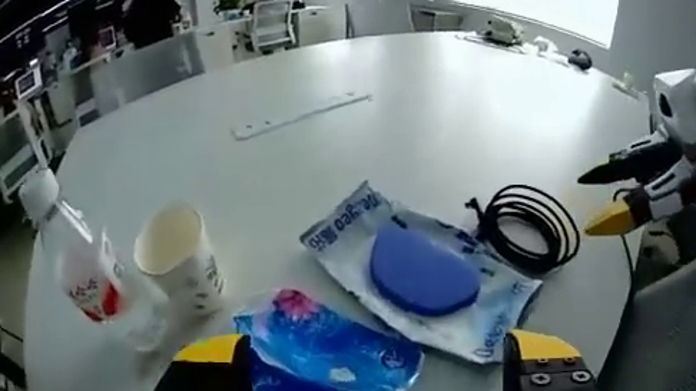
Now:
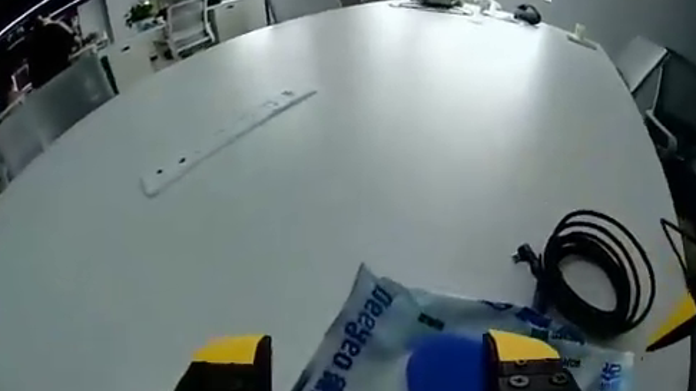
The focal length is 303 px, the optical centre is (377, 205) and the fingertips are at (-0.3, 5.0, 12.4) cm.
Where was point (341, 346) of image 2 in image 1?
[341, 216]
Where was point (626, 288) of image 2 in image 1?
[557, 243]
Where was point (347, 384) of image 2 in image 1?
[337, 239]
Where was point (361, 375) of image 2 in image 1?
[347, 237]
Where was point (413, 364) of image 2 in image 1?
[379, 239]
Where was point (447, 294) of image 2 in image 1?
[413, 210]
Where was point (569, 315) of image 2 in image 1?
[497, 247]
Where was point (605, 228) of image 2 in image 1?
[543, 203]
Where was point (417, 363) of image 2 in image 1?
[382, 238]
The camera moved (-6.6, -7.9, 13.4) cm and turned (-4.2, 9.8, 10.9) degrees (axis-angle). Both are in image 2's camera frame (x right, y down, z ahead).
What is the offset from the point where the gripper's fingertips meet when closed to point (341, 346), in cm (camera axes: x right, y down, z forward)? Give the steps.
In image 1: (341, 216)
Lens distortion: too large to triangulate
Estimated depth ≈ 15.8 cm
Right of the camera ≈ -2.1 cm
Down from the camera ≈ 8.0 cm
Offset = (right, down, depth) − fingertips = (-2.1, 8.0, 15.8) − (-0.3, 5.0, 12.4) = (-1.8, 3.0, 3.4) cm
Between the fingers? no
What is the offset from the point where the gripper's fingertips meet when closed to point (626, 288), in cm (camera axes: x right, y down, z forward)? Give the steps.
In image 1: (557, 243)
Lens distortion: too large to triangulate
Estimated depth ≈ 18.8 cm
Right of the camera ≈ 21.5 cm
Down from the camera ≈ 7.2 cm
Offset = (right, down, depth) − fingertips = (21.5, 7.2, 18.8) − (-0.3, 5.0, 12.4) = (21.8, 2.2, 6.4) cm
Between the fingers? no
